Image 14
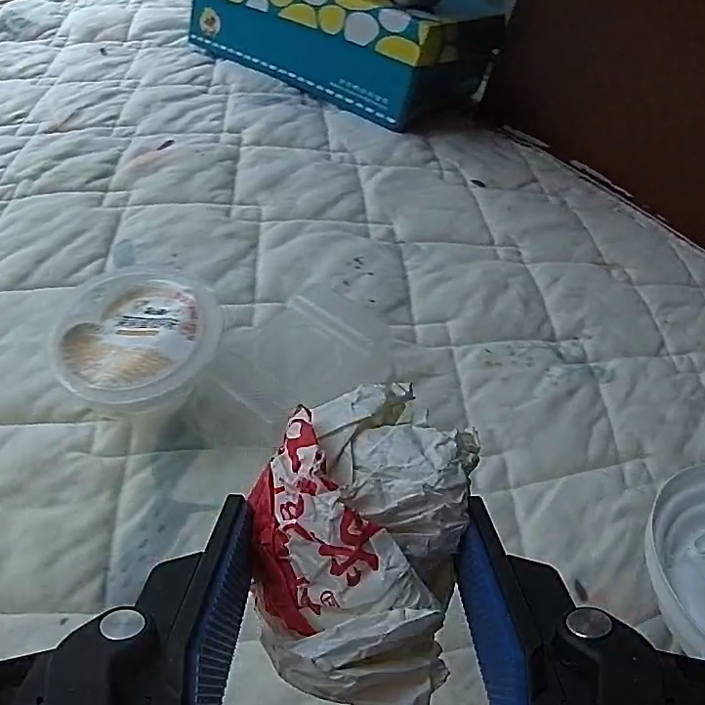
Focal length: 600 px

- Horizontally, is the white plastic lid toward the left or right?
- Left
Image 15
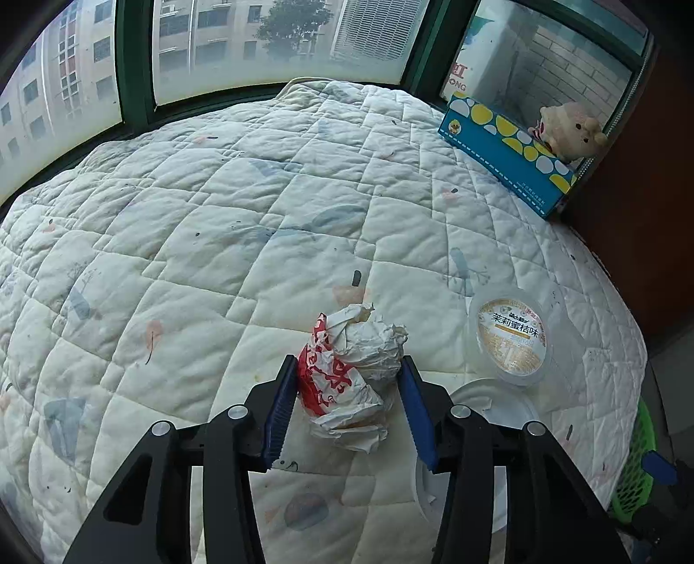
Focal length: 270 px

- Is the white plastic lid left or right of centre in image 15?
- Right
